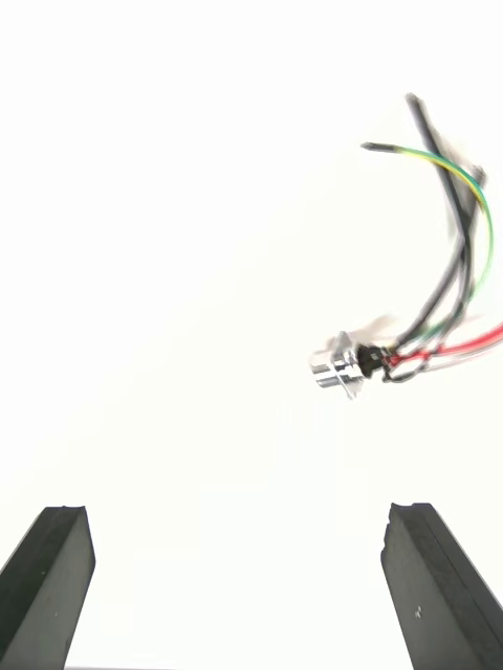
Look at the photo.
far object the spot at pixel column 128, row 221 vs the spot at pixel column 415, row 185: spot at pixel column 128, row 221
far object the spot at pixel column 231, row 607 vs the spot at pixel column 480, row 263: spot at pixel column 231, row 607
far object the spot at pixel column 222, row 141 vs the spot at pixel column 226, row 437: spot at pixel column 226, row 437
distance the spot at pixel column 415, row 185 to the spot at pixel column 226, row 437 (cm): 21
